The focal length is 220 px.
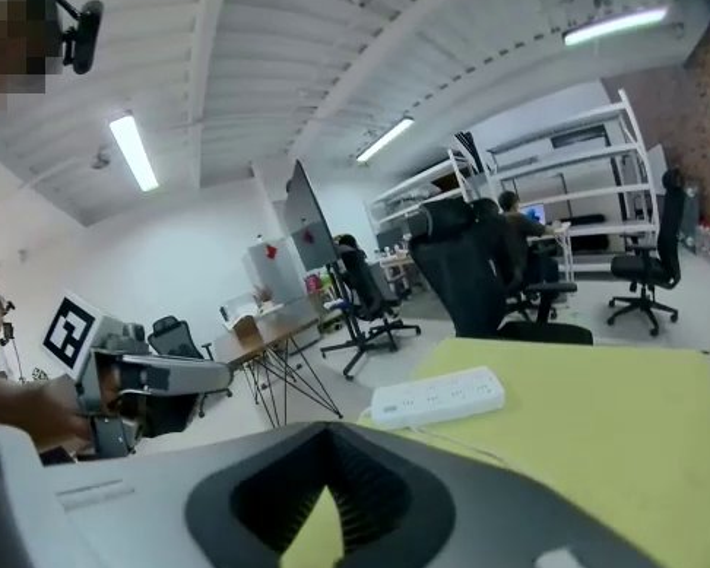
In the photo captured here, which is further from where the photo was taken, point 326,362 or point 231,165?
point 231,165

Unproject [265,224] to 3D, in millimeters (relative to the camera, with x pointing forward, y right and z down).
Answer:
(3129, -1329, -927)

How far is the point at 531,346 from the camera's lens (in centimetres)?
39.8

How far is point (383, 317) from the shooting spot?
2283mm

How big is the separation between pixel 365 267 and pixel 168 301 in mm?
2512

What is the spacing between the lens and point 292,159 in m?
3.266

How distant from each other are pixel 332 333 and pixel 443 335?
5.198 feet

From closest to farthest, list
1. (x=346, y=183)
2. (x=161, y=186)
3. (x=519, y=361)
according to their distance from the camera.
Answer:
1. (x=519, y=361)
2. (x=161, y=186)
3. (x=346, y=183)

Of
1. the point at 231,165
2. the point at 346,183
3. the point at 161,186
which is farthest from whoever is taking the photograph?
the point at 346,183

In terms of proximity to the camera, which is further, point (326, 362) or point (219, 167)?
point (219, 167)

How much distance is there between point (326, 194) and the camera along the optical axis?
3763 mm

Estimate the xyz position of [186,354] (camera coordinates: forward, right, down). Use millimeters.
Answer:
(2054, -1970, 780)

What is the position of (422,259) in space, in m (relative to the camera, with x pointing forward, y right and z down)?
(0.871, 0.270, -0.101)

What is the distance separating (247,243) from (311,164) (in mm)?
1867

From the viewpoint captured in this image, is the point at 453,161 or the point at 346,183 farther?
the point at 346,183

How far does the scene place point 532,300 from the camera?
1891mm

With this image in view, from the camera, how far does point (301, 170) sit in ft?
4.341

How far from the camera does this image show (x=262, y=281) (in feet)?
8.214

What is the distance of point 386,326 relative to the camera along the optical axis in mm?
2284

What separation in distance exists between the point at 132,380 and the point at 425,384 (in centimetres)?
41.7

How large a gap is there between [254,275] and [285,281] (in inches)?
16.62

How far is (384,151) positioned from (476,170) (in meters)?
2.633

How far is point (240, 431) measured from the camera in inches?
54.66
